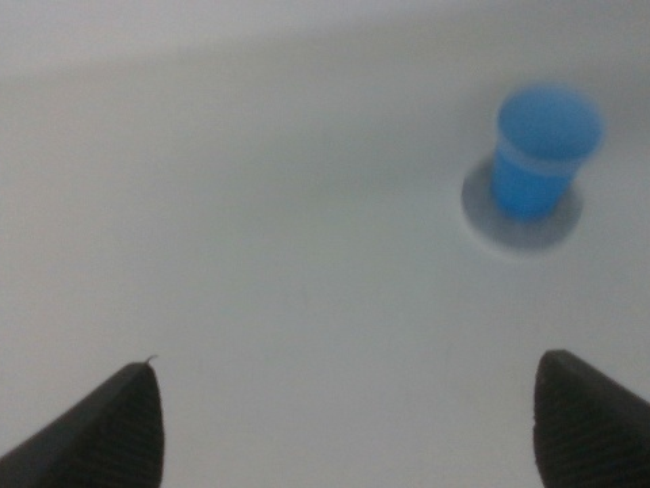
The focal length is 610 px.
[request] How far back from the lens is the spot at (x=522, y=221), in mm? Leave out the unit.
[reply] 453
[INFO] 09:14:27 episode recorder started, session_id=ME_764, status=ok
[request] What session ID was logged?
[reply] The logged session ID is ME_764.
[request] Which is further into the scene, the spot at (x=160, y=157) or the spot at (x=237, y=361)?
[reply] spot at (x=160, y=157)
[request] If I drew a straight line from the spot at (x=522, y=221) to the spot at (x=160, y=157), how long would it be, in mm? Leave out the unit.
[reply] 299
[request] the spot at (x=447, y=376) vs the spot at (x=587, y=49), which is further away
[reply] spot at (x=587, y=49)
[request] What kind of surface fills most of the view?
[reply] A plain, pale grey or white surface
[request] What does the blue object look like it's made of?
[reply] Probably plastic
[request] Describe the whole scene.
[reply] A blue cup stands on a round grey disc or coaster towards the upper right of a plain, pale surface. Two dark gripper fingers reach in from the bottom corners, and the rest of the surface looks empty. The picture is quite blurry.
